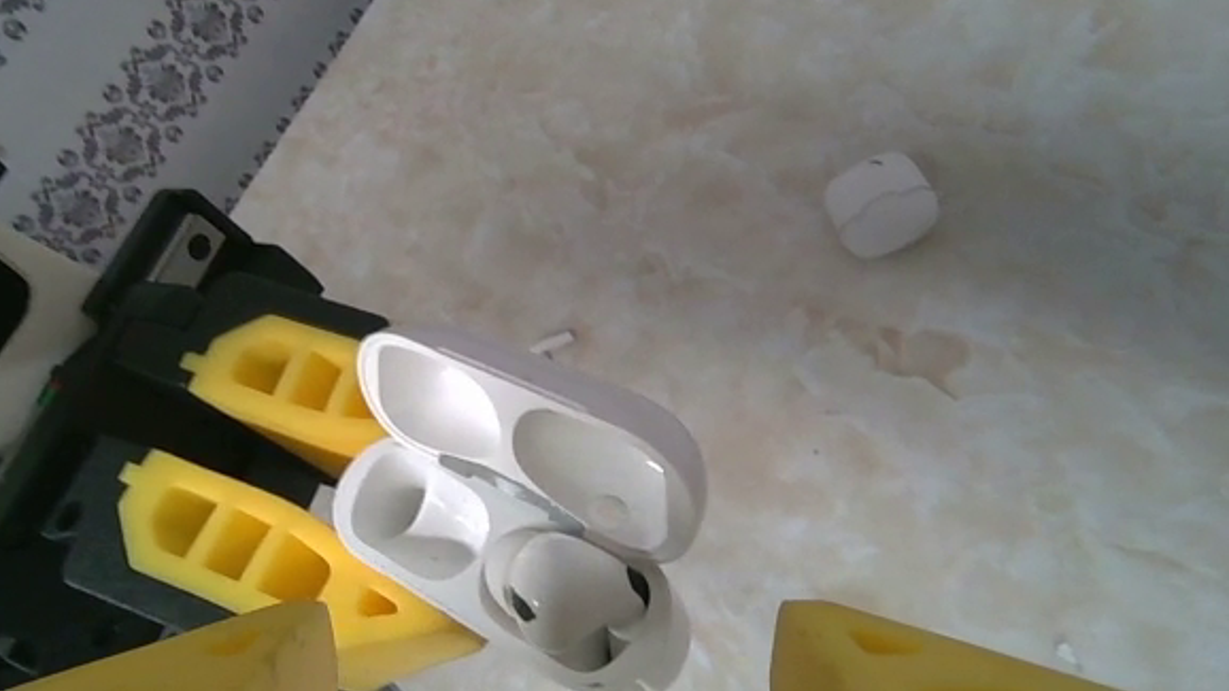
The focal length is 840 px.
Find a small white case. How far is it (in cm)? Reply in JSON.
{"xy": [532, 477], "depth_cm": 12.0}
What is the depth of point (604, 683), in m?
0.113
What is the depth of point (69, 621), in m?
0.159
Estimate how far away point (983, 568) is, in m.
0.330
